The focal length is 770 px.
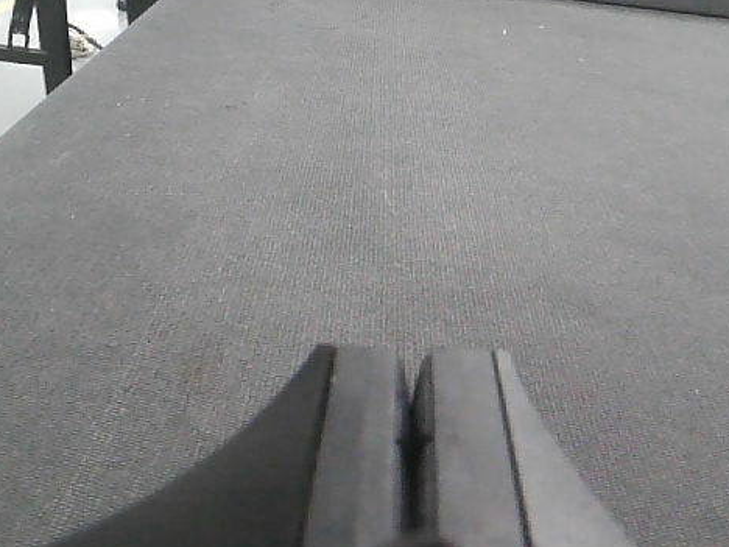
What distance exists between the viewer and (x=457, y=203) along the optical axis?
1.461 ft

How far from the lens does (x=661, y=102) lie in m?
0.648

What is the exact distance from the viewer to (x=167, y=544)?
0.069m

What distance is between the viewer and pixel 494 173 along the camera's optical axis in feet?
1.598

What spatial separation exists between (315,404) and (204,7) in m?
0.763

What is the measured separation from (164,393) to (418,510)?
215 mm

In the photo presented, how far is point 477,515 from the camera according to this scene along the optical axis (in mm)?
78

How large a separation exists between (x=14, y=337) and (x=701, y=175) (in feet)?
1.408

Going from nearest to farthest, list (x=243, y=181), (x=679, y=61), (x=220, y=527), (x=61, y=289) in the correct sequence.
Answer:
1. (x=220, y=527)
2. (x=61, y=289)
3. (x=243, y=181)
4. (x=679, y=61)

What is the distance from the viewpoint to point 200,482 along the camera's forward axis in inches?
3.18

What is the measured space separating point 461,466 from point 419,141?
453 millimetres

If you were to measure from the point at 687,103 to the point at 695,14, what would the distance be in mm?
426

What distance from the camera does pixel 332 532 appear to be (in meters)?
0.072

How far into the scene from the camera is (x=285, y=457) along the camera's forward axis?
85 millimetres

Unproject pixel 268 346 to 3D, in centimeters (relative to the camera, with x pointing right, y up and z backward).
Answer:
(-3.8, -2.9, -31.0)

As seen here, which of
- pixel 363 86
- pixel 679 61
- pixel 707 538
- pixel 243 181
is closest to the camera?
pixel 707 538

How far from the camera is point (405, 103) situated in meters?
0.589

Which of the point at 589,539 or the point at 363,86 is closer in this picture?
the point at 589,539

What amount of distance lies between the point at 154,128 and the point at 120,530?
45.9 centimetres

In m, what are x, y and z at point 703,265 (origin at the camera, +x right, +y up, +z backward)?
(0.180, 0.004, -0.405)

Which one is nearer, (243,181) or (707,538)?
(707,538)

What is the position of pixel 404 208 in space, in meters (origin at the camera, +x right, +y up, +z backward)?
(0.022, 0.037, -0.431)

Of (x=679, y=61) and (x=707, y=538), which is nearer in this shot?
(x=707, y=538)
